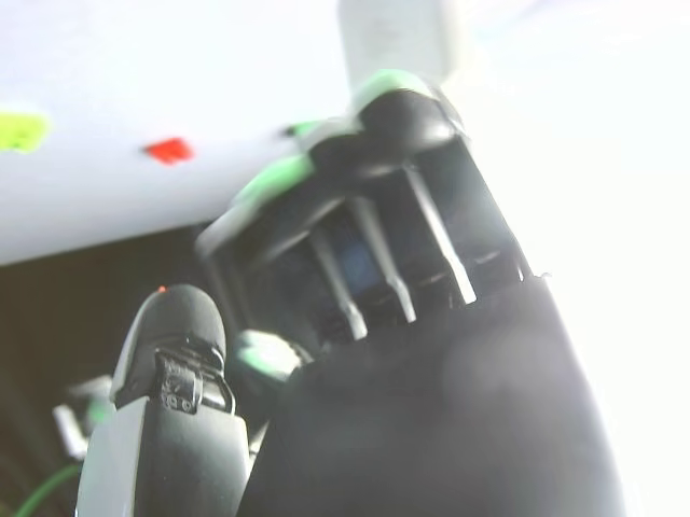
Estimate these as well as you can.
How far apart are the point at (35, 101) and the point at (303, 33) in real space, point to point? Tell me briefly.
The distance of the point at (35, 101) from the point at (303, 33) is about 7.9in.

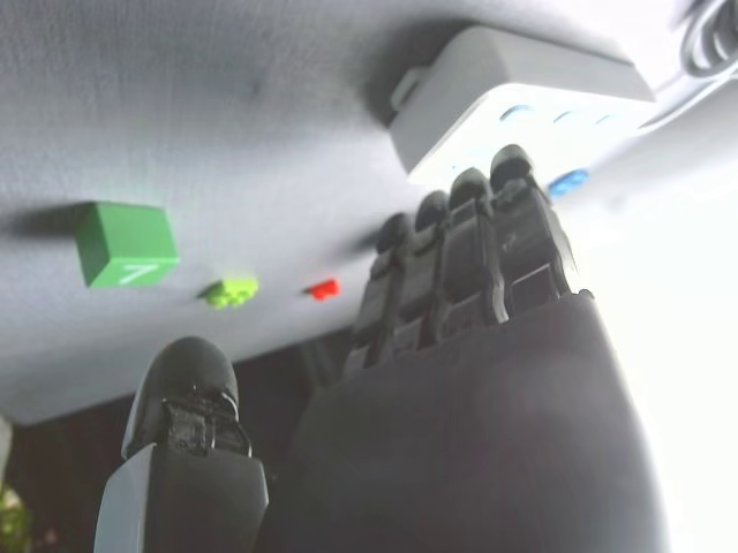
How far apart are the point at (578, 22) and the point at (393, 19) in real space, point to point? Tell me briefly.
The distance of the point at (578, 22) from the point at (393, 19) is about 4.8in.

